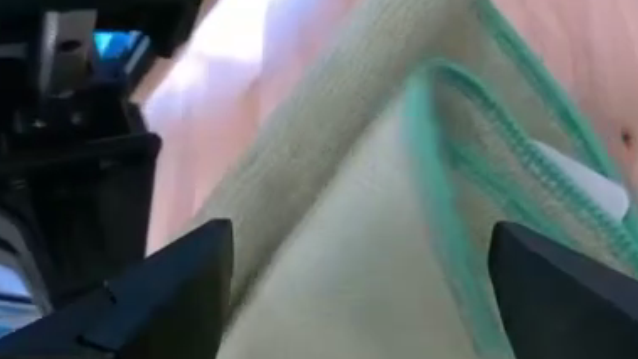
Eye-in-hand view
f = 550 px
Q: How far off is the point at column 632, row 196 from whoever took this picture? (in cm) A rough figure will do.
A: 15 centimeters
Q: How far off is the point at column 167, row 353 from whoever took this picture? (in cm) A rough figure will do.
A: 7 centimeters
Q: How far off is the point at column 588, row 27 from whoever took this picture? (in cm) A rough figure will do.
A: 17 centimeters
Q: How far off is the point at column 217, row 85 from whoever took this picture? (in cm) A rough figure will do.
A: 45 centimeters
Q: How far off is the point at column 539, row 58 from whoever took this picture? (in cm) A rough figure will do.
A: 18 centimeters
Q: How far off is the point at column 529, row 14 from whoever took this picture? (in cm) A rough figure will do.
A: 19 centimeters
